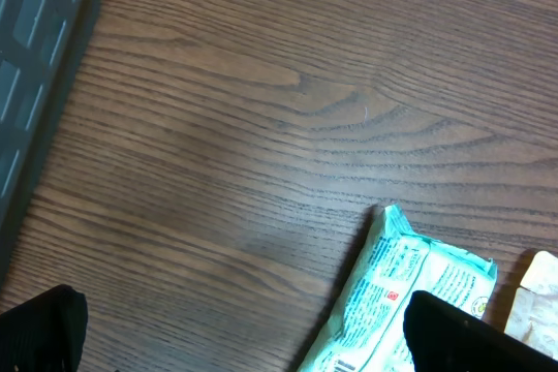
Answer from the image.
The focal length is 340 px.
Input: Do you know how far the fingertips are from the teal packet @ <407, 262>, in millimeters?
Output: 127mm
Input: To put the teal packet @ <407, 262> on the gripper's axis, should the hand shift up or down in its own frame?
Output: down
